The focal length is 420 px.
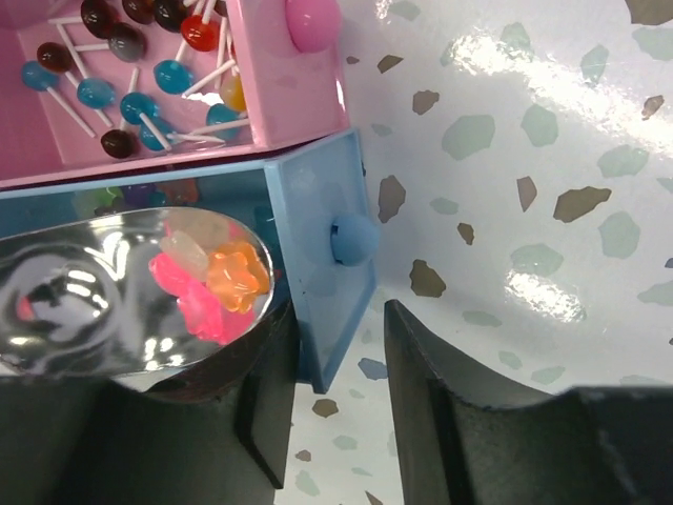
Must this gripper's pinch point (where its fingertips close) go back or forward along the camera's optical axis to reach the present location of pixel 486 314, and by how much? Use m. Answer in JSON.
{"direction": "forward", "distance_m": 0.036}

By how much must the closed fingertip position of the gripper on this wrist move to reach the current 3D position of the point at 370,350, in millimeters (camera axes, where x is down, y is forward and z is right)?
(29, 60, 14)

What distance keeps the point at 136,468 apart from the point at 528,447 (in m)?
0.040

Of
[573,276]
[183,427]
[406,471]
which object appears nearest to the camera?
[183,427]

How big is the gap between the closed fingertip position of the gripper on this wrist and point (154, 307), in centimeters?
7.1

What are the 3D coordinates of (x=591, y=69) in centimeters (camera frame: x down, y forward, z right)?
(-6.6, 14.3, 8.7)

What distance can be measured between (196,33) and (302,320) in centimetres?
13.1

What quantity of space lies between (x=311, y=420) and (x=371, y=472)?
0.046 metres

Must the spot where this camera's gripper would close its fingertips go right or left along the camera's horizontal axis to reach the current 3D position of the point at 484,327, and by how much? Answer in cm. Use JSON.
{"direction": "right", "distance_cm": 6.5}

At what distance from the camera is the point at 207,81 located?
0.181 meters

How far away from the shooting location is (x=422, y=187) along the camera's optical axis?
17.5cm

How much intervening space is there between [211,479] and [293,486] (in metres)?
0.230

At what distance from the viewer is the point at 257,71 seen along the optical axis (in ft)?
0.363

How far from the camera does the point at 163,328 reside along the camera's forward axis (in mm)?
156

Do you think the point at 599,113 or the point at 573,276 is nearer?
the point at 599,113

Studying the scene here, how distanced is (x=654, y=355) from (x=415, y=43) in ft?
0.521

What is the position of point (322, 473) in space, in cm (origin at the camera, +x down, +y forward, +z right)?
(13.1, 25.0, -1.4)

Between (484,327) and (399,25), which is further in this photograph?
(484,327)

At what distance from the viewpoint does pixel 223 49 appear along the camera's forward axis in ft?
0.573

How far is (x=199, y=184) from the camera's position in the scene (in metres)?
0.202

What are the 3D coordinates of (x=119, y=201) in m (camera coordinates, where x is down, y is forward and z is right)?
(-0.030, 0.215, -0.118)

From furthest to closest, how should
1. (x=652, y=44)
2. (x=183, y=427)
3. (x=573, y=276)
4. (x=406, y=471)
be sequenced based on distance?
(x=573, y=276) → (x=652, y=44) → (x=406, y=471) → (x=183, y=427)

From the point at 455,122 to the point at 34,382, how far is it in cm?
16.0

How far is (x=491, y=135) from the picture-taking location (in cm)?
16.0

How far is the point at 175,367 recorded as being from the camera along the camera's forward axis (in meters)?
0.156

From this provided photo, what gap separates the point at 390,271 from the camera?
0.631 ft
